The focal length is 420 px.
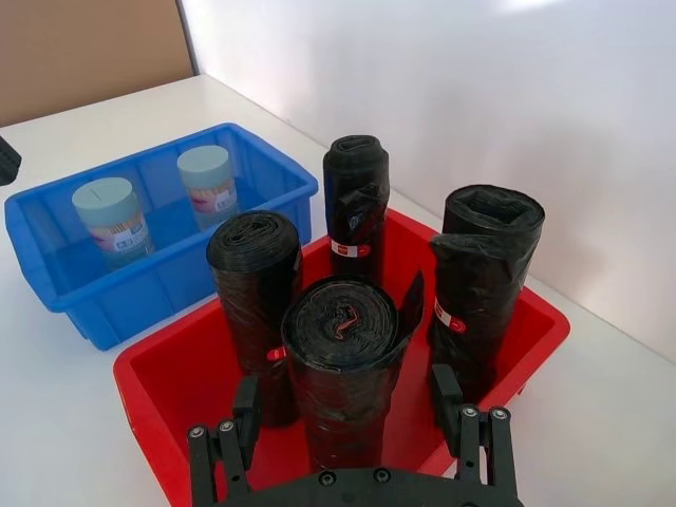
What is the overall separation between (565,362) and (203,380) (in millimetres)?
276

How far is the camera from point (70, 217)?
1.386 ft

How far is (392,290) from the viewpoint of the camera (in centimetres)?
37.6

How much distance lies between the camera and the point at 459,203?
208 millimetres

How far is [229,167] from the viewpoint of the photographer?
1.337 feet

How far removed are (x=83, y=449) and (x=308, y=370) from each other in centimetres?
23.7

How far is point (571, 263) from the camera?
1.174 ft

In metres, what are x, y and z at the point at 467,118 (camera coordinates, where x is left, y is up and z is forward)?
(-0.119, 0.123, 0.376)

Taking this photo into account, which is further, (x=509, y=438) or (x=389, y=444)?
(x=389, y=444)

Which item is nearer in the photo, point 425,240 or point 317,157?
point 425,240

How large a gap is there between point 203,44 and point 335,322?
0.730 m

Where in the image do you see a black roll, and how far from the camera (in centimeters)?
(340,349), 14.9 centimeters

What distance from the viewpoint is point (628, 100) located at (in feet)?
0.890

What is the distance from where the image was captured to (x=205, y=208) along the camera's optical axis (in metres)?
0.412

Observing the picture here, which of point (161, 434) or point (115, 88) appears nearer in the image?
point (161, 434)

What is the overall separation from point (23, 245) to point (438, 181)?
37.8cm

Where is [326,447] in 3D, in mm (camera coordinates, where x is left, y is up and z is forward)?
(4, -88, 188)

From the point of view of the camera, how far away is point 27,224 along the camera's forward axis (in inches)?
14.05

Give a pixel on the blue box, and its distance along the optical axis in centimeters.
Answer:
(63, 297), 29.3 centimeters
